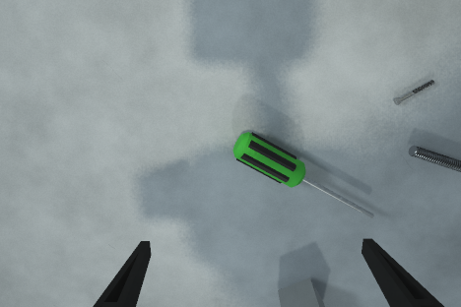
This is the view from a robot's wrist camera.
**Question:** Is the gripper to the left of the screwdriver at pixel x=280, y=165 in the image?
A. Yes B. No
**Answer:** A. Yes

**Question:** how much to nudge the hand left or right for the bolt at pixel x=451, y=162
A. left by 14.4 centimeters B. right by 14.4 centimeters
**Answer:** B. right by 14.4 centimeters

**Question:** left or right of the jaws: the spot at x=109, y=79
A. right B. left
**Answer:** B. left

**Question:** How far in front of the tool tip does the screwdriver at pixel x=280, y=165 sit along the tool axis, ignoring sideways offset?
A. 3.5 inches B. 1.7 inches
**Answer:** A. 3.5 inches

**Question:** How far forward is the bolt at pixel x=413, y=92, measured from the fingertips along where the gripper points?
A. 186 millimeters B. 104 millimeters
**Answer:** B. 104 millimeters

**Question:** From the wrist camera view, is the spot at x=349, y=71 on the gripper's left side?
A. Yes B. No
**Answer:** B. No

